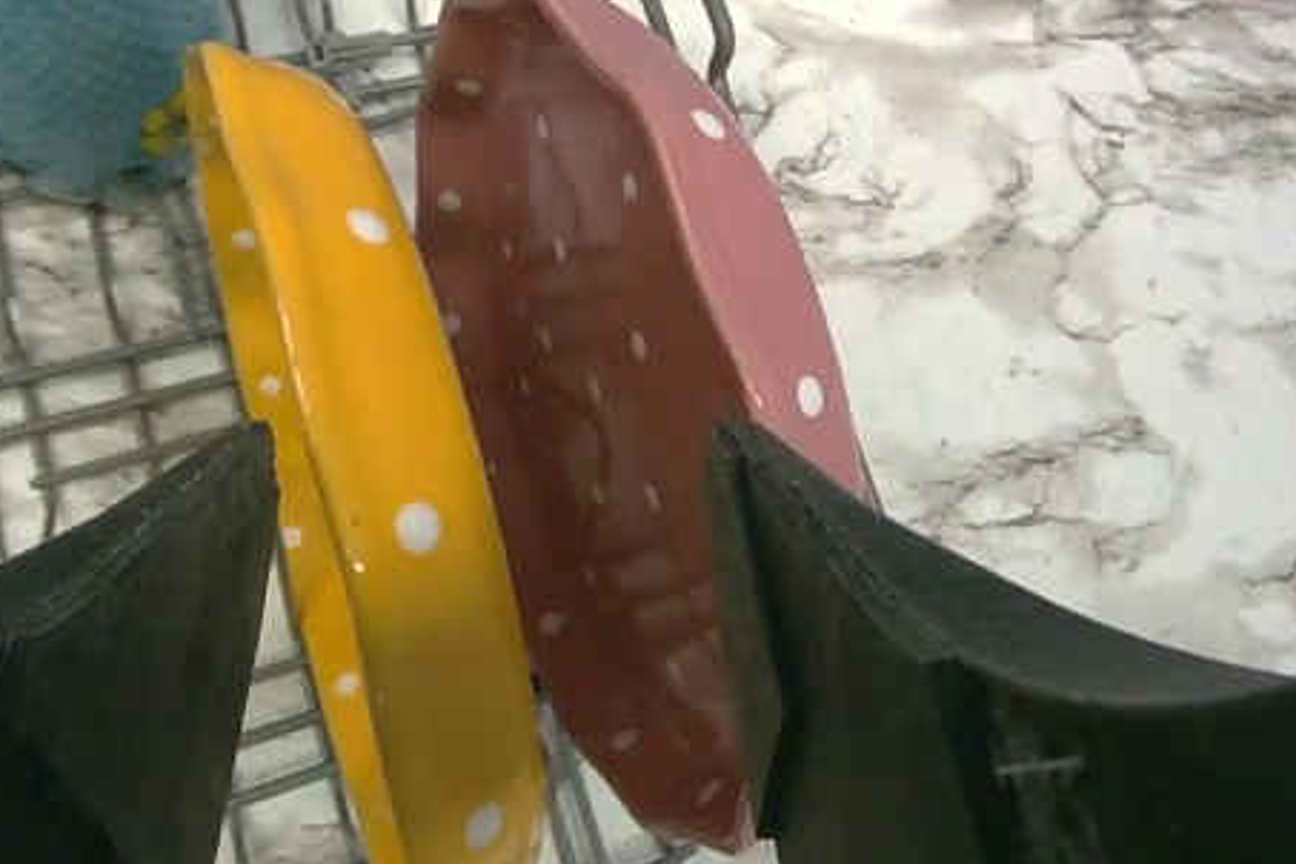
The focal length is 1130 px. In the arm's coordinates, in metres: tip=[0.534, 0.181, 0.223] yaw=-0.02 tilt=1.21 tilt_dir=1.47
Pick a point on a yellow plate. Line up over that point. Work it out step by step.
Yellow plate: at (399, 570)
Spot straight below the gripper: (479, 471)
Error right in the image ≈ -0.011 m
Error up in the image ≈ -0.014 m
Image right, in the arm's axes = (cos(yaw), sin(yaw)) = (cos(-0.02), sin(-0.02)) = (1.000, -0.020)
Image up, in the arm's axes = (-sin(yaw), cos(yaw)) = (0.020, 1.000)
Move = error right × image right + error up × image up = -0.011 × (1.000, -0.020) + (-0.014) × (0.020, 1.000) = (-0.011, -0.014) m
Goal = tip + move = (0.534, 0.181) + (-0.011, -0.014) = (0.523, 0.167) m
Length of the move = √((-0.011)² + (-0.014)²) = 0.018 m
Lined up before the move (within 0.02 m)? 0.018 < 0.02, so yes
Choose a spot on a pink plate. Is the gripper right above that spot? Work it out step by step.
Pink plate: at (607, 241)
Spot straight below the gripper: (479, 471)
Error right in the image ≈ 0.037 m
Error up in the image ≈ 0.062 m
Image right, in the arm's axes = (cos(yaw), sin(yaw)) = (cos(-0.02), sin(-0.02)) = (1.000, -0.020)
Image up, in the arm's axes = (-sin(yaw), cos(yaw)) = (0.020, 1.000)
Move = error right × image right + error up × image up = 0.037 × (1.000, -0.020) + 0.062 × (0.020, 1.000) = (0.038, 0.061) m
Goal = tip + move = (0.534, 0.181) + (0.038, 0.061) = (0.572, 0.242) m
Length of the move = √(0.038² + 0.061²) = 0.072 m
Lined up (within 0.02 m)? 0.072 ≥ 0.02, so no
